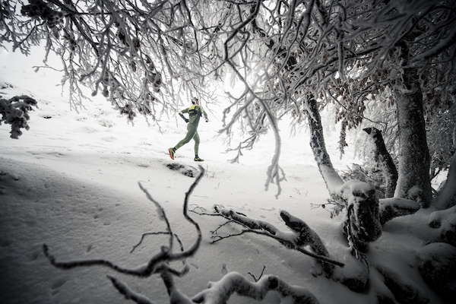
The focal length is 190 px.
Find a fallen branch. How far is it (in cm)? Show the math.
Pixel: (279, 235)
Edge pixels: (201, 214), (343, 263)
Size in the image = √((343 − 201)² + (263 − 214)²) = 150 px
True size ≈ 126.3 cm
Depth = focal length × true size / size in the image = 190 × 126.3 / 150 = 160.0 cm
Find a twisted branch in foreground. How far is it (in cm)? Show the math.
Pixel: (155, 258)
Edge pixels: (58, 267), (197, 225)
Size in the image = √((197 − 58)² + (267 − 225)²) = 145 px
True size ≈ 71.4 cm
Depth = focal length × true size / size in the image = 190 × 71.4 / 145 = 93.6 cm
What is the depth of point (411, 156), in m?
2.108
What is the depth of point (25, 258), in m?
1.281
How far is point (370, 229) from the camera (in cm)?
162.0
